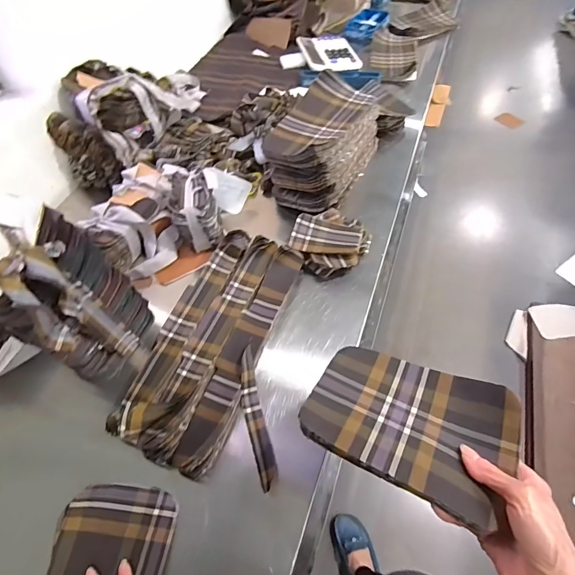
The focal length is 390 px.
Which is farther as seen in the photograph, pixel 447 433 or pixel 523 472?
pixel 447 433

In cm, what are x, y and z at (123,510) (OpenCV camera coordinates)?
(-20.6, 27.5, 53.6)

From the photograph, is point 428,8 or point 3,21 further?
point 428,8

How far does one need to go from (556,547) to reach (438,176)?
6.014 ft

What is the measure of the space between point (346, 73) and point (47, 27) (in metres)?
0.747

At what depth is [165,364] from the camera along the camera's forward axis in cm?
61.8

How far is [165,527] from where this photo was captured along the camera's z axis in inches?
20.61

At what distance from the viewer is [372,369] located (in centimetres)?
46.5

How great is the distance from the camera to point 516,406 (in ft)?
1.268

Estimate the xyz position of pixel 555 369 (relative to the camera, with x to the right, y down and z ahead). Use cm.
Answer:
(85.8, 25.6, 127.7)

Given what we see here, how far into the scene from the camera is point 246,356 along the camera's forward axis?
0.597 metres

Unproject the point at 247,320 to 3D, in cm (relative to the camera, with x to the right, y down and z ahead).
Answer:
(-6.5, 5.0, 65.2)

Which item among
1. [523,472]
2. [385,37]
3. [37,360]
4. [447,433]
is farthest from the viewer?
[385,37]

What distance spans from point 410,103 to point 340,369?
0.803 meters

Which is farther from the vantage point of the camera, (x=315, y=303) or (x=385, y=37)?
(x=385, y=37)

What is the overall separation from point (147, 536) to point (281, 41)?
129.7 cm

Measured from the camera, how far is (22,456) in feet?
2.085

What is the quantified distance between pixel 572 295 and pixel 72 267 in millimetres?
1702

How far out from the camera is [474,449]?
39.1 centimetres

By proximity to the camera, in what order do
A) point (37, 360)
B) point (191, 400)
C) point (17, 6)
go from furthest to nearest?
1. point (17, 6)
2. point (37, 360)
3. point (191, 400)

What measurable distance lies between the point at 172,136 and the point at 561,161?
198.5 cm

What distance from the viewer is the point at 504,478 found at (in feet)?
1.151

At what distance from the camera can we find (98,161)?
872 millimetres
